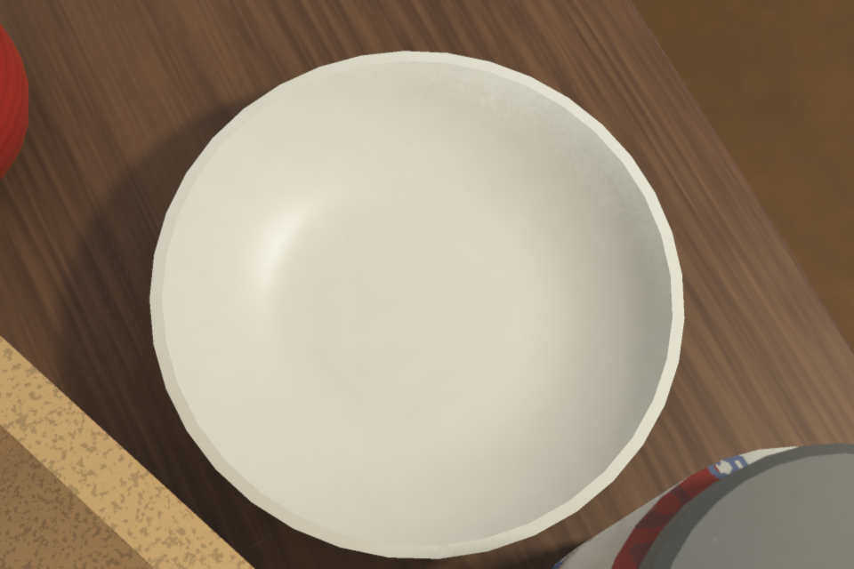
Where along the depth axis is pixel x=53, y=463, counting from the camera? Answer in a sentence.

The camera sees pixel x=53, y=463 at a depth of 231 mm.

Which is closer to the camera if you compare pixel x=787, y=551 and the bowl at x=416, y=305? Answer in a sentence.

In this photo, of pixel x=787, y=551 and the bowl at x=416, y=305, the one closer to the camera is pixel x=787, y=551.

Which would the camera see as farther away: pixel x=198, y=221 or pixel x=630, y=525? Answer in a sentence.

Of the two, pixel x=198, y=221 and pixel x=630, y=525, the farther is pixel x=198, y=221.

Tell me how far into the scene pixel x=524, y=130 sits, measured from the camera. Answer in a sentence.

The picture puts pixel x=524, y=130 at a depth of 323 mm.

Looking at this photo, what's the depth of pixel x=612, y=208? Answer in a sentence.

The distance between the camera and pixel x=612, y=208 comes out to 316 mm.

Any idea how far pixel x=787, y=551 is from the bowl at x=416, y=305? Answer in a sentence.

Between pixel x=787, y=551 and the bowl at x=416, y=305, the distance is 159 mm.

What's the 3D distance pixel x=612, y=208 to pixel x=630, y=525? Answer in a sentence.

The Euclidean distance from pixel x=612, y=208 to pixel x=630, y=525 measures 129 mm.

